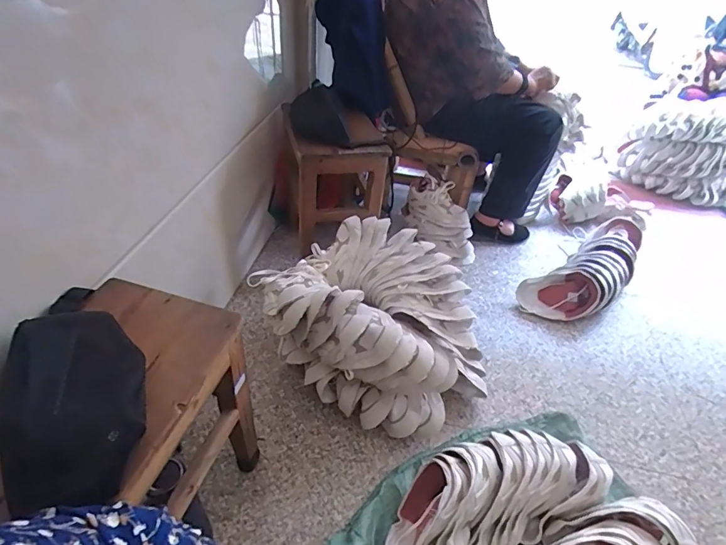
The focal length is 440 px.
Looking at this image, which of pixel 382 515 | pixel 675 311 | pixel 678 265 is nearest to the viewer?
pixel 382 515

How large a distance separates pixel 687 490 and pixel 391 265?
83.5 cm

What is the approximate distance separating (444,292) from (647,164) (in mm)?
1940

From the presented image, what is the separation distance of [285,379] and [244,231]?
656mm

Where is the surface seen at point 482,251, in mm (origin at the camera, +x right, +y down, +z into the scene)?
(476, -84, 1764)

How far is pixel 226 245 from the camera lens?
1.41m

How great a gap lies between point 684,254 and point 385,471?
1607mm

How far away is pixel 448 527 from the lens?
76.3 cm

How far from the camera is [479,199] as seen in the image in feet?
6.75

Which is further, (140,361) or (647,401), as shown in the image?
(647,401)

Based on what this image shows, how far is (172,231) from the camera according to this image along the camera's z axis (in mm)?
1069

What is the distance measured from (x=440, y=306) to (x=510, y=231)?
85.9 cm

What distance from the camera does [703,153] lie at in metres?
2.20

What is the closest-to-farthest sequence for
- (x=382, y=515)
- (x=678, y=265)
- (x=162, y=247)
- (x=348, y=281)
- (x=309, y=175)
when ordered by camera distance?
1. (x=382, y=515)
2. (x=162, y=247)
3. (x=348, y=281)
4. (x=309, y=175)
5. (x=678, y=265)

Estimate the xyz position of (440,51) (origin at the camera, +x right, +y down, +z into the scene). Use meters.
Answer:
(0.273, -0.778, 1.565)

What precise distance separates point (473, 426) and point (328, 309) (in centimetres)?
47.1

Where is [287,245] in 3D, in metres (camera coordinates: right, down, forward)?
(-0.295, -0.104, 1.730)

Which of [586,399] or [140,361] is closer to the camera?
[140,361]

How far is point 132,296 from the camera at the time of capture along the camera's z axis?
2.365 feet

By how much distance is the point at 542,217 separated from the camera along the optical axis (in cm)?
200.1

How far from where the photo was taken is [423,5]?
147.9 cm

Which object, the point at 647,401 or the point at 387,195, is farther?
the point at 387,195

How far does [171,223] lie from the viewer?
42.02 inches
